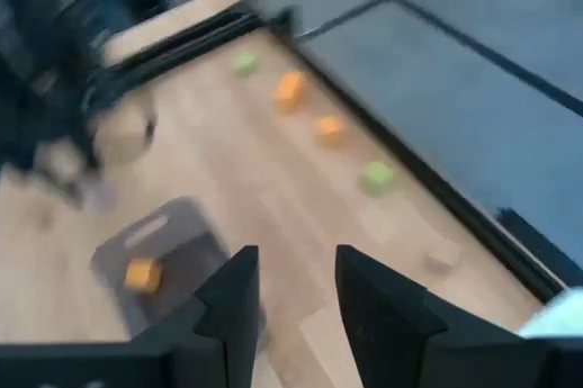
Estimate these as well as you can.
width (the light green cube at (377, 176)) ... 3.8 cm.
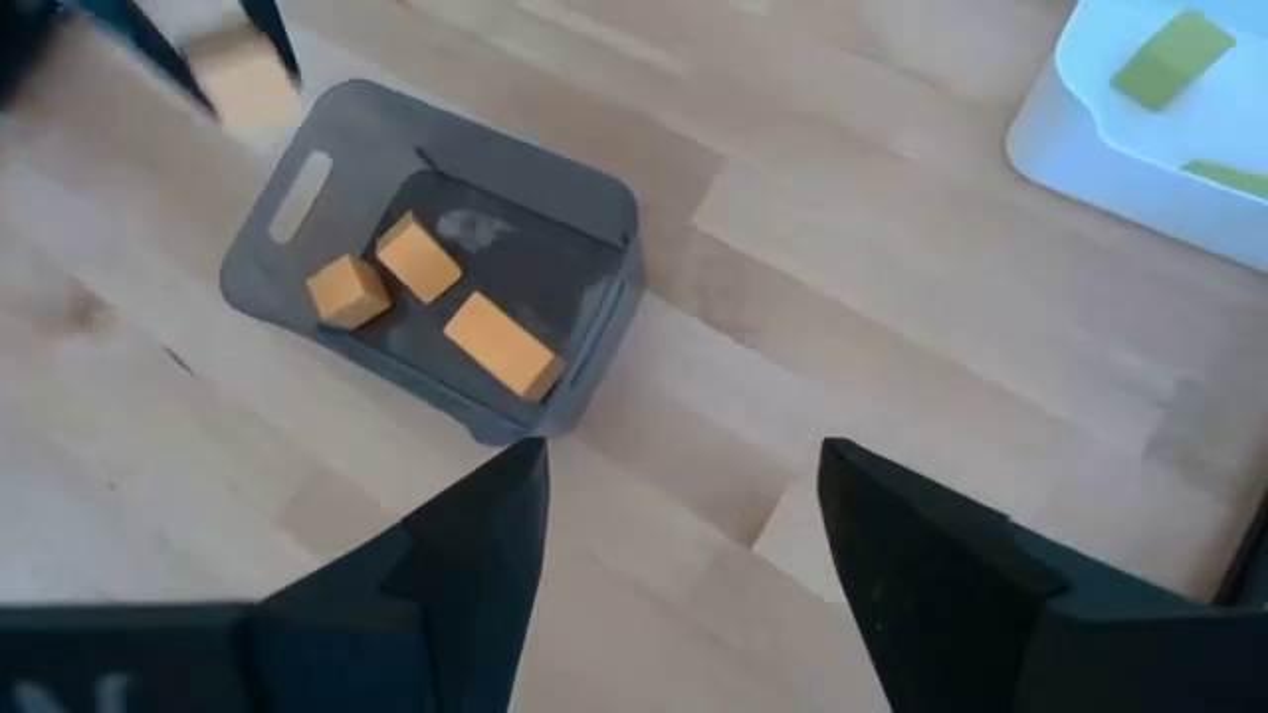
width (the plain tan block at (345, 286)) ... 3.8 cm.
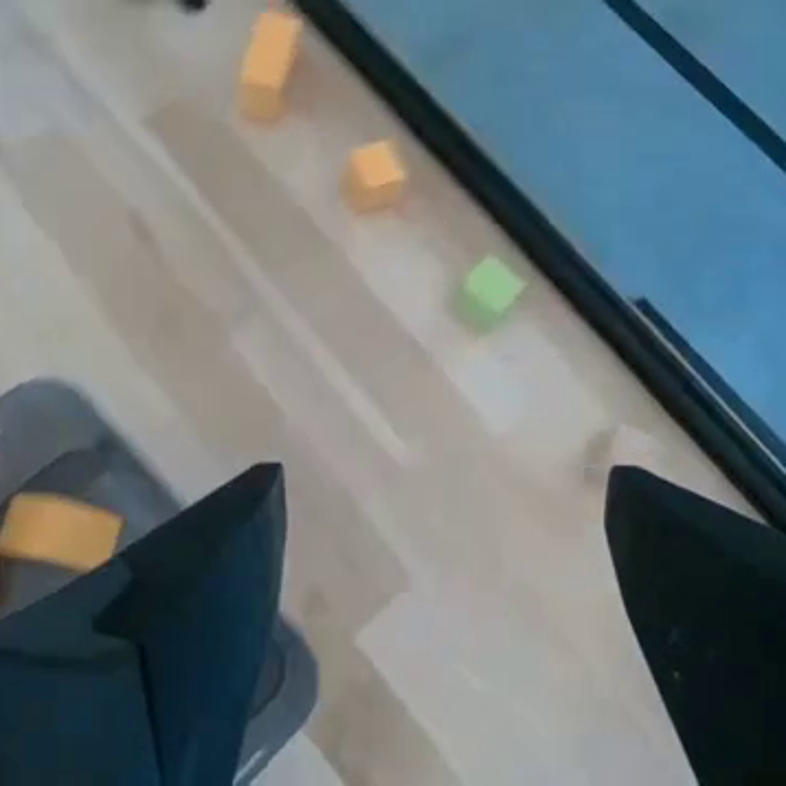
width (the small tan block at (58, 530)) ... 3.2 cm.
